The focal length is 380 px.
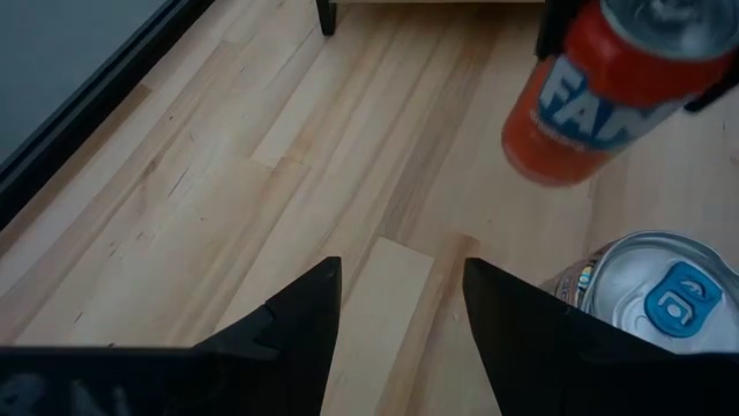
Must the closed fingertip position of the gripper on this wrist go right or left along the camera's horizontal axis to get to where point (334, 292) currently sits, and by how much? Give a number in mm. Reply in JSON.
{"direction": "left", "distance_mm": 19}

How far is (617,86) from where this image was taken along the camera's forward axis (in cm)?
14.6

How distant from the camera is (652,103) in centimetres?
14.8

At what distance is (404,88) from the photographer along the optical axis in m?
0.33

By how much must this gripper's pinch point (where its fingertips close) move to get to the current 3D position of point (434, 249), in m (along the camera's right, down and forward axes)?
(0.034, 0.007, 0.154)

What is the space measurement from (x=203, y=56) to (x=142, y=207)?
156 millimetres

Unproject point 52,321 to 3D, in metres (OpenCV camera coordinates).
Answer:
(-0.207, 0.072, 0.240)

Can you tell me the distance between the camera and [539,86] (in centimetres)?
17.4

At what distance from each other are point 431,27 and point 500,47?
0.07m

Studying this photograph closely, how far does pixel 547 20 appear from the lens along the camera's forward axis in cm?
15.7

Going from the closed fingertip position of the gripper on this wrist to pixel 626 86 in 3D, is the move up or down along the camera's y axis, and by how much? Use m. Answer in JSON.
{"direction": "up", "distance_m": 0.068}

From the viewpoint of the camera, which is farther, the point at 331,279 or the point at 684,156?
the point at 684,156

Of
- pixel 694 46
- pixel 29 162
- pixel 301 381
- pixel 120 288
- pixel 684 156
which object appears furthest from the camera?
pixel 684 156

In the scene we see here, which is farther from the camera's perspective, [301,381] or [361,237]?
[361,237]

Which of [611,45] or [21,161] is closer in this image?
[611,45]

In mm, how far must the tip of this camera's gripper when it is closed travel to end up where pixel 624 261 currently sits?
71

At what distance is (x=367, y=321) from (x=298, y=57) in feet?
0.80

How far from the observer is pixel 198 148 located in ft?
0.98

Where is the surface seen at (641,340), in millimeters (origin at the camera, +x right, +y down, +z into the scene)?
(45, 22, 62)

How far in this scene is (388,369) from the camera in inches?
9.04

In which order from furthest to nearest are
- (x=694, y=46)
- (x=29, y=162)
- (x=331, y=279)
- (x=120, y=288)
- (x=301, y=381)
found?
1. (x=29, y=162)
2. (x=120, y=288)
3. (x=694, y=46)
4. (x=331, y=279)
5. (x=301, y=381)

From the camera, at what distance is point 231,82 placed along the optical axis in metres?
0.33

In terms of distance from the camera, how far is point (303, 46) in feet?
1.14

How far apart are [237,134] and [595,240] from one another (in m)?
0.28

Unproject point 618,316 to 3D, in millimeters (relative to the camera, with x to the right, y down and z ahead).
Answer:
(75, 32, 113)

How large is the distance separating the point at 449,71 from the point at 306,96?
0.424 feet

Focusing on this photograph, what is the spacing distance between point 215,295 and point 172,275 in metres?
0.03
